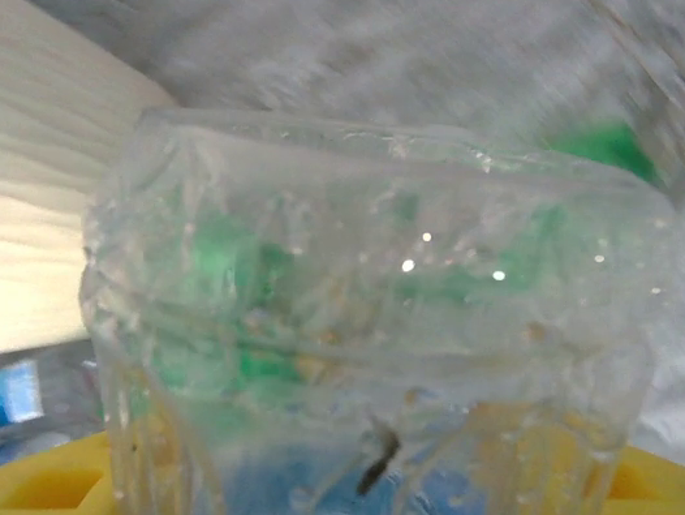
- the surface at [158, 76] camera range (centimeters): 39.7
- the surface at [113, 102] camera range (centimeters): 30.2
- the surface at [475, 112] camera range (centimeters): 29.6
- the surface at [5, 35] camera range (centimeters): 23.4
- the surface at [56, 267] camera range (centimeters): 27.1
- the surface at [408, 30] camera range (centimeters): 31.6
